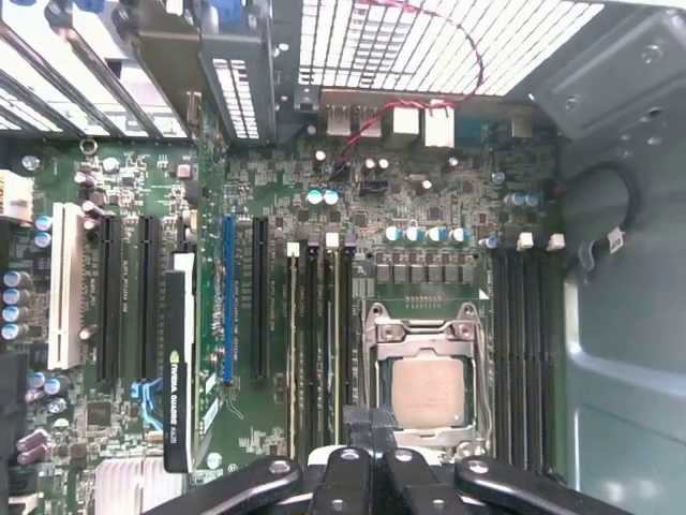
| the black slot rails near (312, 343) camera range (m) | 0.242 |
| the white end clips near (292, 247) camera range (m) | 0.227 |
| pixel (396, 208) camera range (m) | 0.256 |
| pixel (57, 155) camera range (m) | 0.233 |
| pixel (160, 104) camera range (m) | 0.200 |
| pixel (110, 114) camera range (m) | 0.207 |
